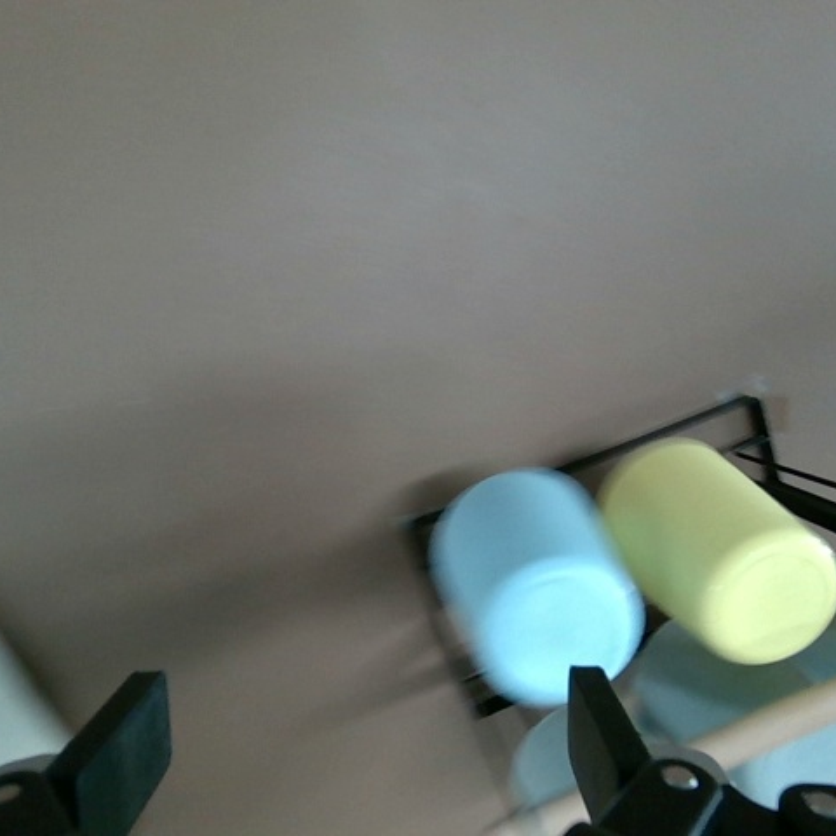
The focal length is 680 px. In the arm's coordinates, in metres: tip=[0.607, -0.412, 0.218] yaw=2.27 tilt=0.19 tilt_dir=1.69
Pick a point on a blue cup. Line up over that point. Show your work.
Blue cup: pixel (535, 584)
Where the gripper would land: (332, 461)
Gap right in the picture ≈ 0.071 m
Gap up in the picture ≈ -0.019 m
Picture right, in the arm's axes = (cos(yaw), sin(yaw)) = (cos(2.27), sin(2.27)) = (-0.644, 0.765)
Picture up, in the arm's axes = (-sin(yaw), cos(yaw)) = (-0.765, -0.644)
Move = gap right × picture right + gap up × picture up = 0.071 × (-0.644, 0.765) + (-0.019) × (-0.765, -0.644) = (-0.031, 0.067) m
Target = tip + move = (0.607, -0.412) + (-0.031, 0.067) = (0.576, -0.345) m
Length of the move = √((-0.031)² + 0.067²) = 0.074 m
Lined up before moving (within 0.02 m)? 0.074 ≥ 0.02, so no
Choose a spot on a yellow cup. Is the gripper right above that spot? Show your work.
Yellow cup: pixel (721, 551)
Where the gripper would land: (332, 461)
Gap right in the picture ≈ 0.140 m
Gap up in the picture ≈ -0.006 m
Picture right, in the arm's axes = (cos(yaw), sin(yaw)) = (cos(2.27), sin(2.27)) = (-0.644, 0.765)
Picture up, in the arm's axes = (-sin(yaw), cos(yaw)) = (-0.765, -0.644)
Move = gap right × picture right + gap up × picture up = 0.140 × (-0.644, 0.765) + (-0.006) × (-0.765, -0.644) = (-0.086, 0.111) m
Target = tip + move = (0.607, -0.412) + (-0.086, 0.111) = (0.521, -0.301) m
Length of the move = √((-0.086)² + 0.111²) = 0.140 m
Lined up (within 0.02 m)? 0.140 ≥ 0.02, so no
